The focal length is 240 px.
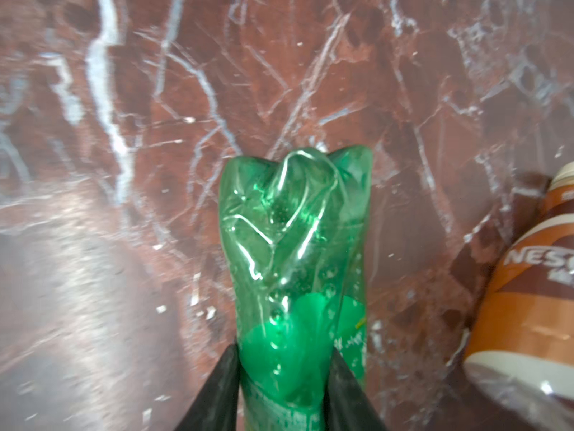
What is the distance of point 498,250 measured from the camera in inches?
7.13

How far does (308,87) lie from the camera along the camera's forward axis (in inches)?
6.09

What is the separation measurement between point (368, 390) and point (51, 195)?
204 mm

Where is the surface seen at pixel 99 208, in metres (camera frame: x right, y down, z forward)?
(-0.098, -0.003, 0.122)

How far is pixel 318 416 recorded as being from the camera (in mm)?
75

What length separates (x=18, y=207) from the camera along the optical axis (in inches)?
4.49

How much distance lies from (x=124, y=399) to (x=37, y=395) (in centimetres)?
3.9

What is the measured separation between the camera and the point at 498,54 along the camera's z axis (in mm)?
194

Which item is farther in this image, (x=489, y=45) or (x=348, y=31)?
(x=489, y=45)

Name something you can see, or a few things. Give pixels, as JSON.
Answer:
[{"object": "brown Nescafe bottle", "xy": [569, 298]}, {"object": "crushed green plastic bottle", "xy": [293, 242]}]

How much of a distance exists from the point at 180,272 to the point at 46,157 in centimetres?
8.6

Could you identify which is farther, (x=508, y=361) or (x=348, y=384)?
(x=508, y=361)

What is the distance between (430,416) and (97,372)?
19.8 centimetres

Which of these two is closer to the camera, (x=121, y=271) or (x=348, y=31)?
(x=121, y=271)

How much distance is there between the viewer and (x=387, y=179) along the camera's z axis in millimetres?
164

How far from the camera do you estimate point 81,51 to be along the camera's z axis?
0.125m

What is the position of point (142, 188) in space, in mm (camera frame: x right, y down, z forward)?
(-78, -14, 128)

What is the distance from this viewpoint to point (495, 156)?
186 millimetres
